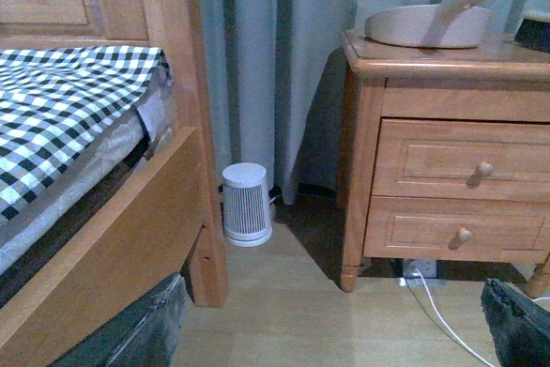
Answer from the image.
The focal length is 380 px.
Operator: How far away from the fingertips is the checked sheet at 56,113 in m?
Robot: about 0.336 m
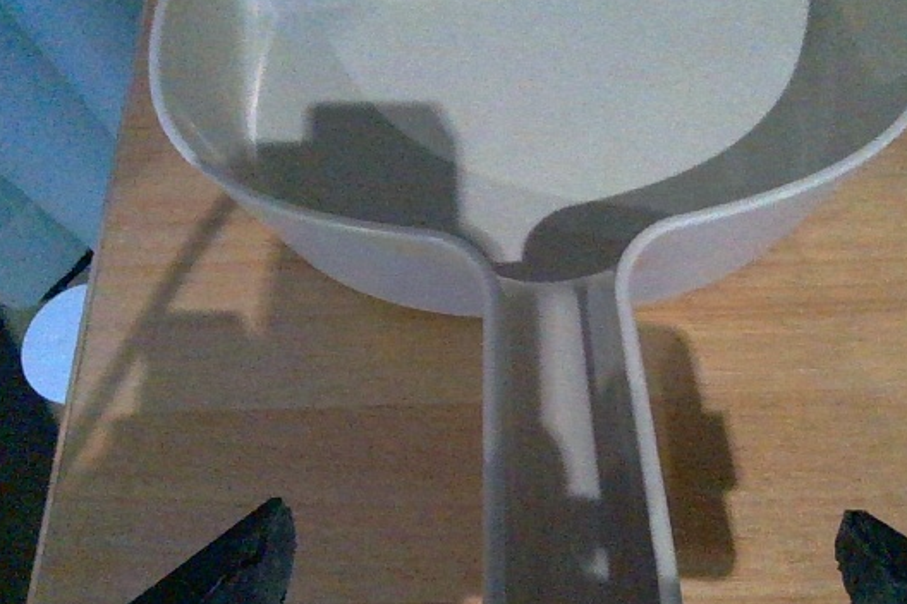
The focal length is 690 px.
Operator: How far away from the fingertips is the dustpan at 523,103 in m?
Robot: about 0.178 m
